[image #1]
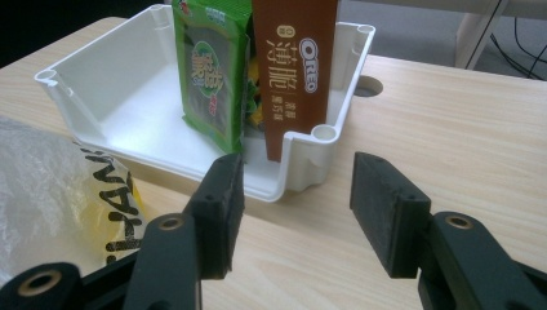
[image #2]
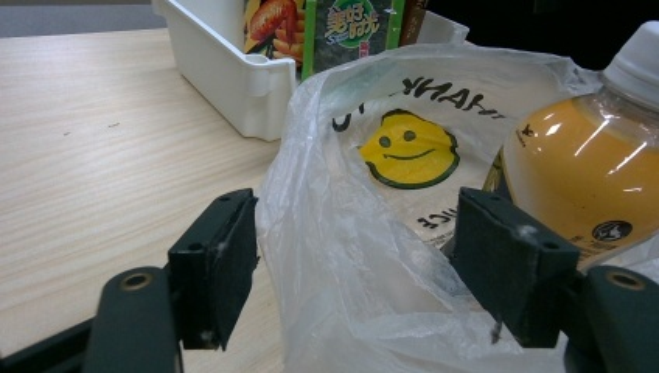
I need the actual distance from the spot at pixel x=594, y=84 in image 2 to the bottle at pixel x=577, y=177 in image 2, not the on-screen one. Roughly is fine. 184 mm
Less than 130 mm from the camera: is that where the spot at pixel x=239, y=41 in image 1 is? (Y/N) N
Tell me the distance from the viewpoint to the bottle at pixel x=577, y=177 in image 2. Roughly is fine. 111 mm
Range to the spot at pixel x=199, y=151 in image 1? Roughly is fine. 297 mm
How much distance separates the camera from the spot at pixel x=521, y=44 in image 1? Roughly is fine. 1637 mm
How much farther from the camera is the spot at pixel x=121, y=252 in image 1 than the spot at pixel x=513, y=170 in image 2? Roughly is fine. 42 mm
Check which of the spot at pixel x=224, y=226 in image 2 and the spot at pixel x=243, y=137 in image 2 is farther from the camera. the spot at pixel x=243, y=137 in image 2
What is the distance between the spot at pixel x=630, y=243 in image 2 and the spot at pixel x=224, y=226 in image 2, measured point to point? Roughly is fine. 132 mm
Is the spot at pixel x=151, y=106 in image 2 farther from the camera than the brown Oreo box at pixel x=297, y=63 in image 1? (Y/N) Y
